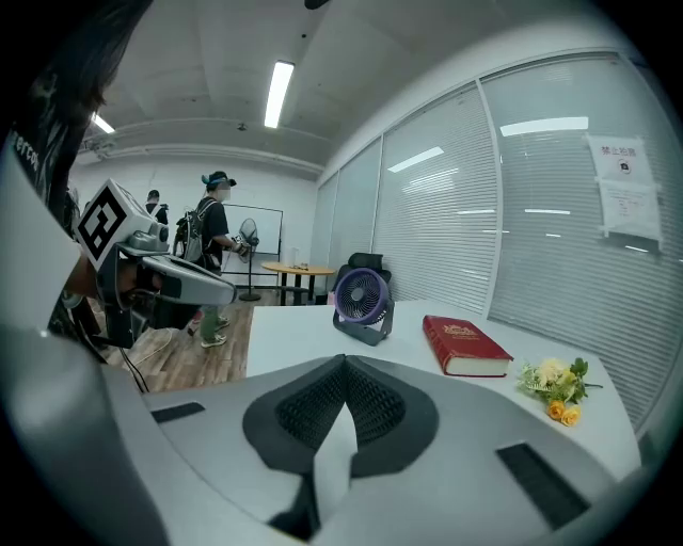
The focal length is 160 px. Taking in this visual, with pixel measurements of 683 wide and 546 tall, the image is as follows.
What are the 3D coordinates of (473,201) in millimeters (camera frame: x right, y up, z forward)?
(762, 454, 750)

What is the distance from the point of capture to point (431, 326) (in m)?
0.453

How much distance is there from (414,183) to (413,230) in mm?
401

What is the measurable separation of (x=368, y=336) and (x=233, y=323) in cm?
210.3

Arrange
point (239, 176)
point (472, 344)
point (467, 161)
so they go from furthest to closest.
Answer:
point (239, 176), point (467, 161), point (472, 344)

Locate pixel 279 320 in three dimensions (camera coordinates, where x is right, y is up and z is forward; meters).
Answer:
(-0.209, -0.138, 0.492)

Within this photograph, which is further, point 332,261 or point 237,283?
point 237,283

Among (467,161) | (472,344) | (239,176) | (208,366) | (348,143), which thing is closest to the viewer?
(472,344)

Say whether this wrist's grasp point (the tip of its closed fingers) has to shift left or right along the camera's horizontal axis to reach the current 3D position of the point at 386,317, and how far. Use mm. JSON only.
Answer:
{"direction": "right", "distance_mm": 120}

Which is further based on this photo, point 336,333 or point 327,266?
point 327,266

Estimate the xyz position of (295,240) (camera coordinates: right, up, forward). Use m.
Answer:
(-1.100, 0.841, 3.495)

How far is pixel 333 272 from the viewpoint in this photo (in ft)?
6.911

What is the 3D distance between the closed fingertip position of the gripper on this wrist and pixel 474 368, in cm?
36.8

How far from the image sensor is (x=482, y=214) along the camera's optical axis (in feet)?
2.321

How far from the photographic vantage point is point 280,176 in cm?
318.9

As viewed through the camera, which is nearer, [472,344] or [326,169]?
[472,344]

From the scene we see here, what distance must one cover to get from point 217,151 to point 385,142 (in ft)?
10.515

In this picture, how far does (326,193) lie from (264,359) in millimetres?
3249

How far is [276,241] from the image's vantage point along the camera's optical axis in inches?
128.13

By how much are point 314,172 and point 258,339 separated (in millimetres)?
3847

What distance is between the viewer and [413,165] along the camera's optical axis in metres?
1.135

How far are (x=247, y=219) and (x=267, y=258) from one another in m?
0.941

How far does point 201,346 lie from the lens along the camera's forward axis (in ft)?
4.089

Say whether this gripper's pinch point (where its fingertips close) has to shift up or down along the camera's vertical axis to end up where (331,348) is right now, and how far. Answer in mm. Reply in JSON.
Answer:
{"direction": "down", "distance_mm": 120}

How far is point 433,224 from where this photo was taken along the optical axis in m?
1.002

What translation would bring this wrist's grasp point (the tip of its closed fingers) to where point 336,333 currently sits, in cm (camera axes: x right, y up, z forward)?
(-1.4, -10.9, 35.1)

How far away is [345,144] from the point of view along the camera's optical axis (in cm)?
229.4
